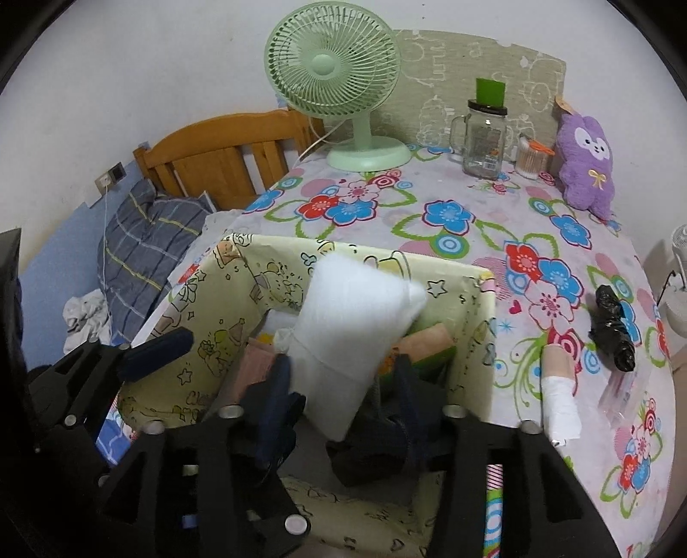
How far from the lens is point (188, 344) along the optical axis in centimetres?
15.1

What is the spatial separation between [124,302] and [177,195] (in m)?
0.563

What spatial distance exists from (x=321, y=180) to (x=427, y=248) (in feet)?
0.828

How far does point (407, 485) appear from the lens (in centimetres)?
14.3

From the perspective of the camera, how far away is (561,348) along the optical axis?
17.5cm

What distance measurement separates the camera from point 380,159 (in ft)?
1.454

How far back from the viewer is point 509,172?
41.6cm

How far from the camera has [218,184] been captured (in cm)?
82.3

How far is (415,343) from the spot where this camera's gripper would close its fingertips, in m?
0.052

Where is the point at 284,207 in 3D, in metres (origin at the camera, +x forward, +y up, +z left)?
(0.404, 0.140, 0.091)

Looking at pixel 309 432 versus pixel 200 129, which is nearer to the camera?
pixel 309 432

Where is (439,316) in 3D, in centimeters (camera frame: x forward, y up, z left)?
(17.0, -1.5, -6.6)

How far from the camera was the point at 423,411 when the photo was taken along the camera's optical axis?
0.077m

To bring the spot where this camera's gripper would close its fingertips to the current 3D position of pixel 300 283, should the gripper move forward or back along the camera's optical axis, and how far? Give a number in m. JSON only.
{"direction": "forward", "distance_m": 0.071}

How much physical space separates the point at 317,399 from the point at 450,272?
4.03 inches

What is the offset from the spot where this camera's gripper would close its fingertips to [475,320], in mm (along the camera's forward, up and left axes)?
(3, 22, -73)

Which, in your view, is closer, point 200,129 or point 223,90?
point 223,90

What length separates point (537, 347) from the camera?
0.197 m

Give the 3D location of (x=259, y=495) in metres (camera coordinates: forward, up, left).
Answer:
(0.065, -0.066, 0.027)

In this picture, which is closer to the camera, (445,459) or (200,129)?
(445,459)

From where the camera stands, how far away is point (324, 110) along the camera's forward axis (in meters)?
0.357

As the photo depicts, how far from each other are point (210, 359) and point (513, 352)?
0.260 metres

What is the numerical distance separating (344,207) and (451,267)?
0.264 meters

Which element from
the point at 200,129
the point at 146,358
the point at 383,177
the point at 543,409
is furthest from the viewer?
the point at 200,129

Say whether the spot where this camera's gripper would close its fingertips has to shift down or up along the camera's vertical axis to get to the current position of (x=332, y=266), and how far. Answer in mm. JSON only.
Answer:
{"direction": "up", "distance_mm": 52}

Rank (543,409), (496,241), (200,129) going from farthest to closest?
(200,129) → (496,241) → (543,409)

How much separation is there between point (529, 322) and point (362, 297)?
198mm
